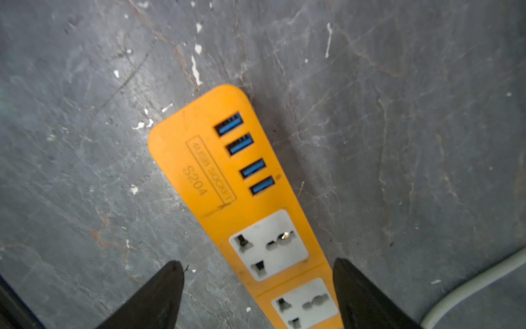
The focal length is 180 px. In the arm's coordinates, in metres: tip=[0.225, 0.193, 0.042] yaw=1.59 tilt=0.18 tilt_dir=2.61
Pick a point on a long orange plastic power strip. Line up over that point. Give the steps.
Long orange plastic power strip: at (205, 170)
Going straight down, the gripper lands at: (253, 258)
Gap right in the image: about -0.022 m
Gap up in the image: about 0.048 m
Image right, in the arm's axes = (cos(yaw), sin(yaw)) = (cos(1.59), sin(1.59)) = (-0.019, 1.000)
Image up, in the arm's axes = (-sin(yaw), cos(yaw)) = (-1.000, -0.019)
Move = gap right * image right + gap up * image up = -0.022 * (-0.019, 1.000) + 0.048 * (-1.000, -0.019) = (-0.048, -0.023) m
Target = tip + move = (0.225, 0.193) + (-0.048, -0.023) = (0.177, 0.170) m
Distance to move = sqrt((-0.048)^2 + (-0.023)^2) = 0.053 m
Lined up already (within 0.02 m)? 0.053 >= 0.02, so no
